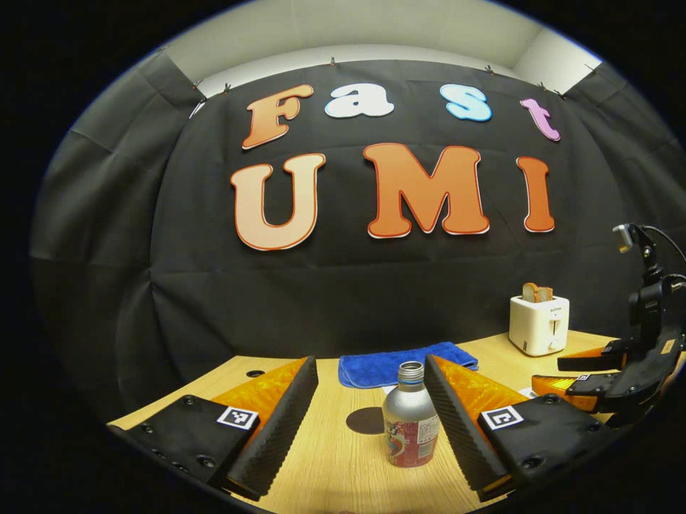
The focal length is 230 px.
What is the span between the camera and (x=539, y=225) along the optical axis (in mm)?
584

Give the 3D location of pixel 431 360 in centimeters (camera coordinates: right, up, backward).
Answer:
(5.4, -7.5, -12.3)

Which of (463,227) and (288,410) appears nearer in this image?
(288,410)

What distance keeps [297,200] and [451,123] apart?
59.2 centimetres

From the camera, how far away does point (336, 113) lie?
0.633 m

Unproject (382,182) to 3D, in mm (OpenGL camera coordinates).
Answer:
(107, 238, -603)

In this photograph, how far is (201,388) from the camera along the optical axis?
0.402m

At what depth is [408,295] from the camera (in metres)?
0.616

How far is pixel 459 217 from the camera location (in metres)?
0.592

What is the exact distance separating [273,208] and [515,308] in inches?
31.96

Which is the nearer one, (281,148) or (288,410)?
(288,410)

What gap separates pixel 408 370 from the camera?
19.3cm

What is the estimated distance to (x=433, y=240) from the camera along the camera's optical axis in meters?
0.603

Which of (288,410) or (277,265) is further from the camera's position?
(277,265)

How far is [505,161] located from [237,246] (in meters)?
0.943

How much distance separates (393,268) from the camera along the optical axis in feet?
2.017

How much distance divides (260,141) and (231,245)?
1.372 ft
